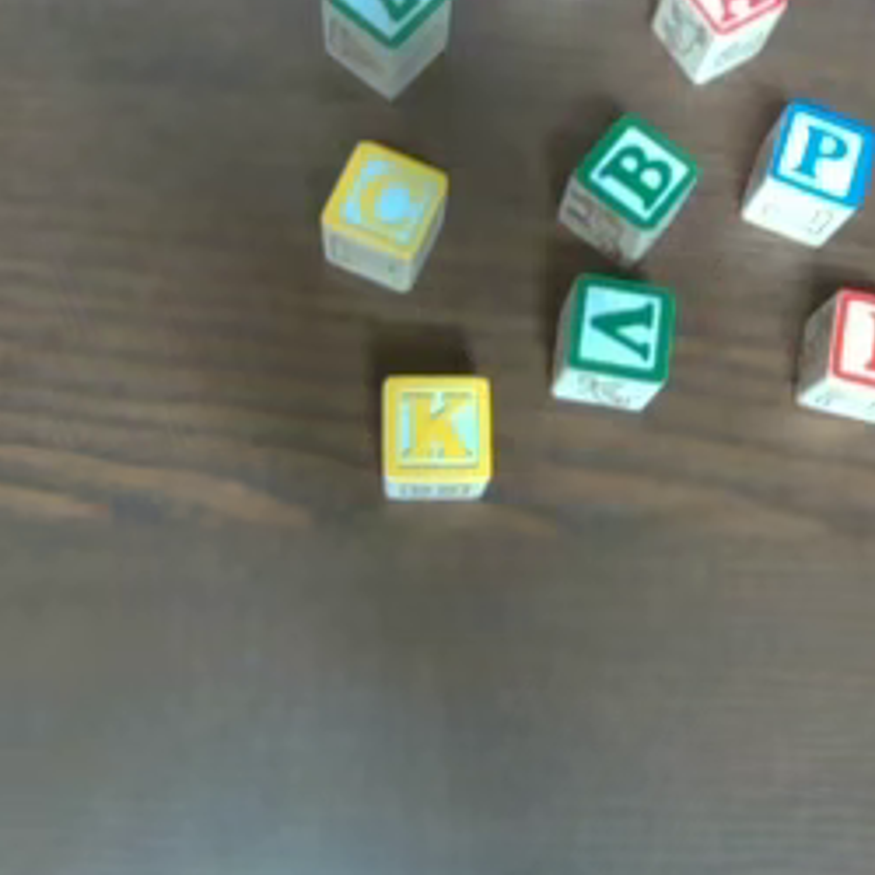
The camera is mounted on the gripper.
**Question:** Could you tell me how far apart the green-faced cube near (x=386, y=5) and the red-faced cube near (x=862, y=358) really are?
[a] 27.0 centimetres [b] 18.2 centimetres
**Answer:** b

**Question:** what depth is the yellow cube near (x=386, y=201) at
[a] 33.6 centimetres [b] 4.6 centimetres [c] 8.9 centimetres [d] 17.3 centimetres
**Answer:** a

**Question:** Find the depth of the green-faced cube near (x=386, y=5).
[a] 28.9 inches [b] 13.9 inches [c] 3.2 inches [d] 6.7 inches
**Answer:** b

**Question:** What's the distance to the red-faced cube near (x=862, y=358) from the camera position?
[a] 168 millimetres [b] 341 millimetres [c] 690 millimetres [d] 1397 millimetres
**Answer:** b

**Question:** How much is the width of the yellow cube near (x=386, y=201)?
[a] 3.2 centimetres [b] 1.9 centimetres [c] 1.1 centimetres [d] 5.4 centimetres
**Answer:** a

